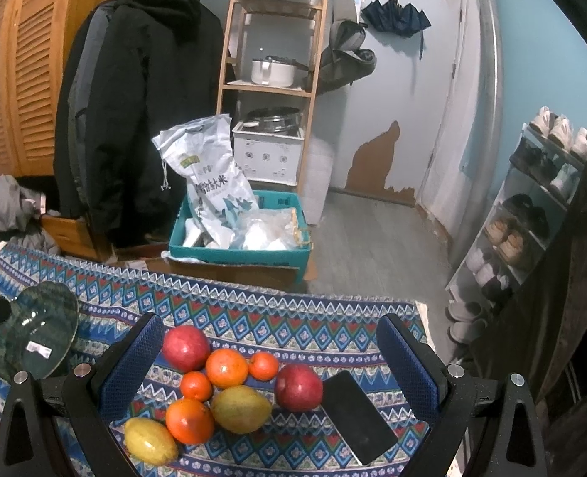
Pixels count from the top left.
Q: I'd like the distance from the camera to the yellow-green mango at (241, 408). Not visible? Then just say N/A.
A: Estimated at 261 mm.
Q: Guess how far the surface at (249, 59) is from the lens.
A: 840 mm from the camera.
Q: In terms of distance from the camera, does the surface at (237, 388) exceed the patterned tablecloth at (265, 320)? Return a boolean. Not visible? Then just say N/A.
A: False.
Q: How far is the surface at (377, 50) to the surface at (271, 423)?
A: 1726 mm
Q: Find the distance between the wooden shelf at (268, 89) and the camera. Not visible? Then just say N/A.
A: It's roughly 699 mm from the lens.
